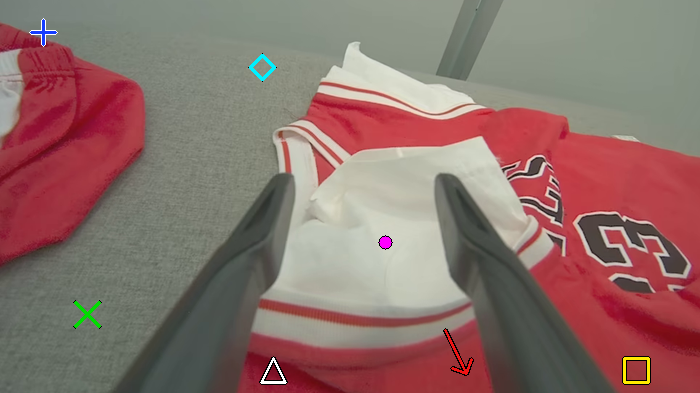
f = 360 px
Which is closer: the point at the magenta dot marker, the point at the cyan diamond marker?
point at the magenta dot marker
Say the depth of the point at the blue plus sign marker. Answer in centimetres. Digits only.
32.4
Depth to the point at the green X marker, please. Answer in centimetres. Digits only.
15.0
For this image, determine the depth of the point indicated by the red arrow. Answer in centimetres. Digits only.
15.0
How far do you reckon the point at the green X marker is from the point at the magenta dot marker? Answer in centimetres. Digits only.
13.2
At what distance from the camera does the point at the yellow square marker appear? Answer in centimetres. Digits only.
17.9
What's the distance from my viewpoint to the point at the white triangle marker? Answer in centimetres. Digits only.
14.3
